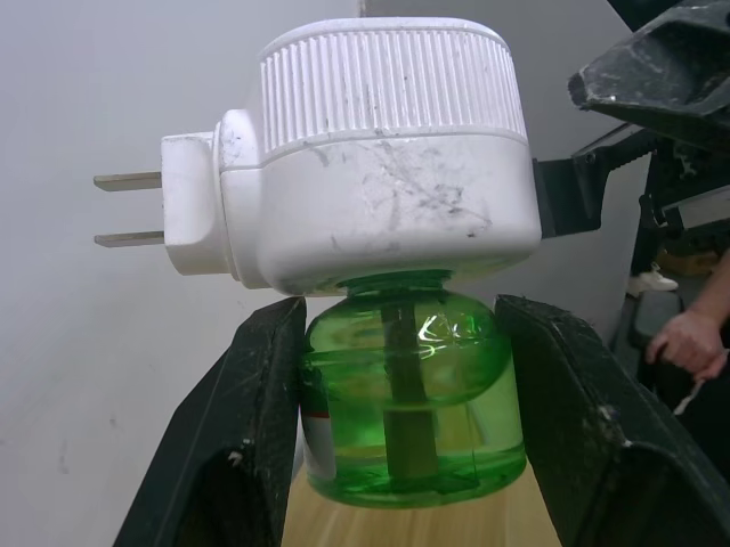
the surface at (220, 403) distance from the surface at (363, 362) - 2.3 cm
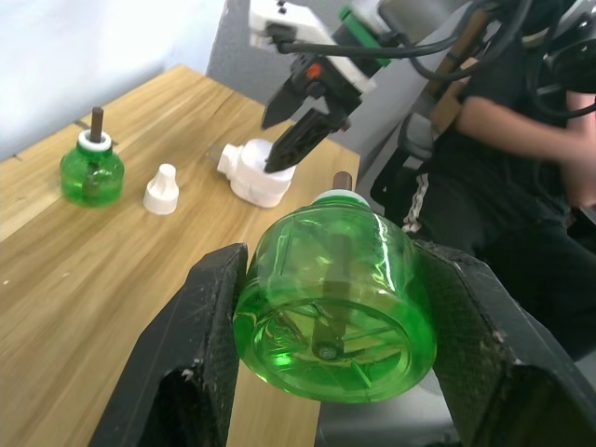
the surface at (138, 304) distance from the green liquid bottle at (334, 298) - 20.8 cm
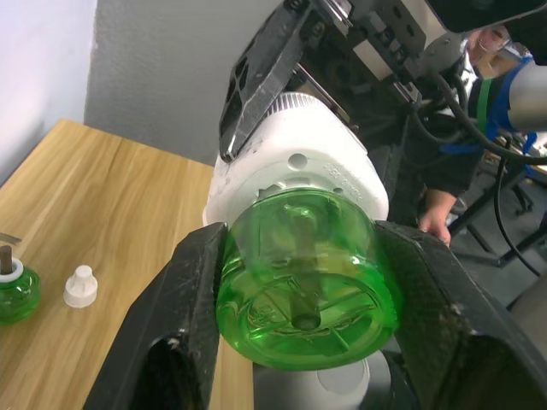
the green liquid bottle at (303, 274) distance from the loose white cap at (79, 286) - 28.0 cm
